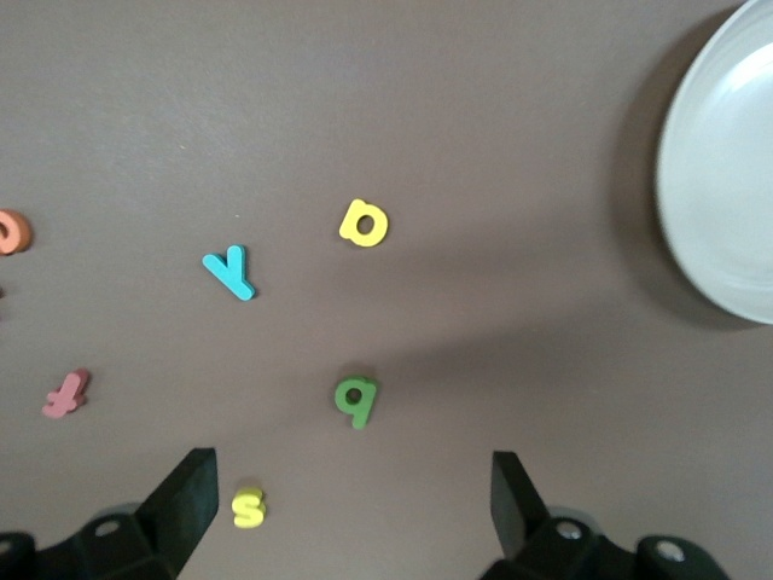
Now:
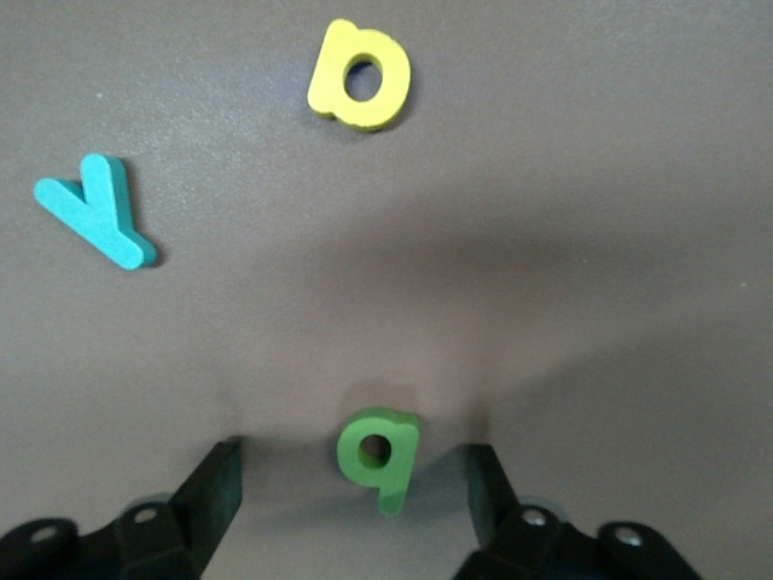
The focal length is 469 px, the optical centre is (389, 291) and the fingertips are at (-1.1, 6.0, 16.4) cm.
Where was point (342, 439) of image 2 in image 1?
[338, 389]
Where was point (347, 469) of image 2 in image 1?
[339, 404]
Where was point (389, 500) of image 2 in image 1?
[358, 421]
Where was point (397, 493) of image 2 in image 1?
[362, 418]
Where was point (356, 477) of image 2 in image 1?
[343, 408]
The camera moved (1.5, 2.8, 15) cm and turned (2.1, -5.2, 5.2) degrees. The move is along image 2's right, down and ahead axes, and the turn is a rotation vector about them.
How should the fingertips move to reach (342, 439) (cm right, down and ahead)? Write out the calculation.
Same point in image 1: (338, 389)
Lens distortion: small
Corrected for the turn = (338, 389) rotated by (-2.1, 5.2, -5.2) degrees = (390, 409)
Shift in x = 390 - 342 = 48 px
Pixels from centre = 390 - 389 = 1 px
Depth = (focal length * move right - pixels from centre * move ahead) / shift = (469 * 1.5 - 1 * 15) / 48 = (703.5 - 15) / 48 = 688.5 / 48 = 14.3 cm
Right of the camera = (x - centre x) * depth / focal length = (342 - 389) * 14.3 / 469 = -1.4 cm
Down from the camera = (y - centre y) * depth / focal length = (439 - 291) * 14.3 / 469 = 4.5 cm
Offset = (right, down, depth) - fingertips = (-1.4, 4.5, 14.3) - (-1.1, 6.0, 16.4) = (-0.3, -1.5, -2.1) cm
Would closing now pinch that exact spot? maybe
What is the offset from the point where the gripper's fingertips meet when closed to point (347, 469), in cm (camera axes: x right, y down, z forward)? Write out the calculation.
Same point in image 1: (339, 404)
Lens distortion: small
Corrected for the turn = (339, 404) rotated by (-2.1, 5.2, -5.2) degrees = (393, 424)
Shift in x = 393 - 347 = 46 px
Pixels from centre = 393 - 389 = 4 px
Depth = (focal length * move right - pixels from centre * move ahead) / shift = (469 * 1.5 - 4 * 15) / 46 = (703.5 - 60) / 46 = 643.5 / 46 = 14.0 cm
Right of the camera = (x - centre x) * depth / focal length = (347 - 389) * 14.0 / 469 = -1.3 cm
Down from the camera = (y - centre y) * depth / focal length = (469 - 291) * 14.0 / 469 = 5.3 cm
Offset = (right, down, depth) - fingertips = (-1.3, 5.3, 14.0) - (-1.1, 6.0, 16.4) = (-0.2, -0.7, -2.4) cm
Would closing now pinch that exact spot? yes
